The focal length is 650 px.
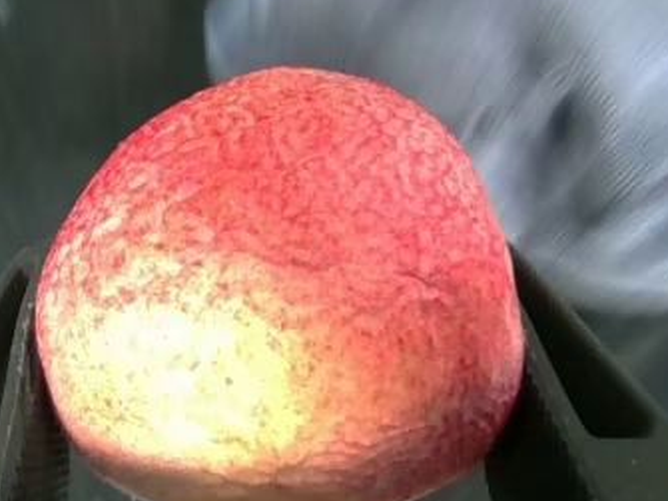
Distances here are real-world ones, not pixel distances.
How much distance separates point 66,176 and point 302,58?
0.224 feet

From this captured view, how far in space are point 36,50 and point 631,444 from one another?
139 mm

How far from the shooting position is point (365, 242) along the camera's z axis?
7.7 cm

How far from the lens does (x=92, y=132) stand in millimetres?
152

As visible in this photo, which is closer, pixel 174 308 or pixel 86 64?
pixel 174 308

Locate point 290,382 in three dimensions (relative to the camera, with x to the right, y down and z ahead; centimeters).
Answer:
(-0.5, 1.5, 7.1)

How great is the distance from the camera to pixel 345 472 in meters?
0.075

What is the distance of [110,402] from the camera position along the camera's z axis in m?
0.074

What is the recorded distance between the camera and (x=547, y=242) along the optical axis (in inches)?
8.77

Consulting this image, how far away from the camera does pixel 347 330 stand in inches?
2.87

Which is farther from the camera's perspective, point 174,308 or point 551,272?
point 551,272

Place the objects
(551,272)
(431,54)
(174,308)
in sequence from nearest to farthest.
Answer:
(174,308) < (431,54) < (551,272)

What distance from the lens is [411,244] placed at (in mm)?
79

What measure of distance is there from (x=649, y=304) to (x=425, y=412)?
199 mm

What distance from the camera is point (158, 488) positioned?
0.253 feet

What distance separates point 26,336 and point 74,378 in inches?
0.61

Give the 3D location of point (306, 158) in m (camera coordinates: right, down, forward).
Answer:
(-0.004, -0.011, 0.080)

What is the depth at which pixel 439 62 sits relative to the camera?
0.190m

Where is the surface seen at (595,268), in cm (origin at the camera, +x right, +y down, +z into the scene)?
(8.5, 0.6, 23.5)

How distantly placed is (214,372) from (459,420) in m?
0.030

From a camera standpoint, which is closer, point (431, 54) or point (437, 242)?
point (437, 242)

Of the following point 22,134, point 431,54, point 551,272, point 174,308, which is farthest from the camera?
point 551,272

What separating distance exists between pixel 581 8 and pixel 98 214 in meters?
0.175
